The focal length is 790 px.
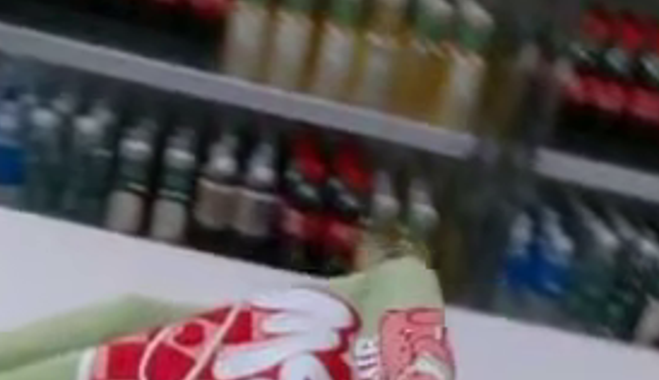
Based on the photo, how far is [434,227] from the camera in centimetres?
141.5

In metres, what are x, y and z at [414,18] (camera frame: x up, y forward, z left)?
(0.287, 1.334, -0.145)

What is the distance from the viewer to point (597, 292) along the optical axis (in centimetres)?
145.2

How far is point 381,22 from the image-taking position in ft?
4.292

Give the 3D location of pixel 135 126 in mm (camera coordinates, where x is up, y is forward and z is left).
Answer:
(112, 1442, 344)

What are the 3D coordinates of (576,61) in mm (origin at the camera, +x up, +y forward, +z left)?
(217, 1330, -420)

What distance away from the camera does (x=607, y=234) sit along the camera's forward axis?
4.741 feet

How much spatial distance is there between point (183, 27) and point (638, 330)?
3.264ft

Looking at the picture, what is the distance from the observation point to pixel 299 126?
5.057ft

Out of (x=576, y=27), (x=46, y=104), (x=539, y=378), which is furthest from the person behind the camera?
(x=46, y=104)

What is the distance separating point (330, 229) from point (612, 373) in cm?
89.0

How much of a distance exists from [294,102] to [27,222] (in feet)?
2.640

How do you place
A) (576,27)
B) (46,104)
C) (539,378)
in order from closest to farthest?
1. (539,378)
2. (576,27)
3. (46,104)

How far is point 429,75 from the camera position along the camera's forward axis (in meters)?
1.339

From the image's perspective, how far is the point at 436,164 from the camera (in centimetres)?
154.7

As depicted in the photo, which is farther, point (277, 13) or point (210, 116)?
point (210, 116)

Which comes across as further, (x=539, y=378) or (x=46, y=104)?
(x=46, y=104)

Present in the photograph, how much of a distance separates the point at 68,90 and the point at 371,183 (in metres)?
0.578

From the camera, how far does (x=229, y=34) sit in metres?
1.306

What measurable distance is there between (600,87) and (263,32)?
1.906 feet

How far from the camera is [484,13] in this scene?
1.332 metres

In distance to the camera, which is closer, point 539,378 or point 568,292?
point 539,378

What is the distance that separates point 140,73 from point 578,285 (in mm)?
863
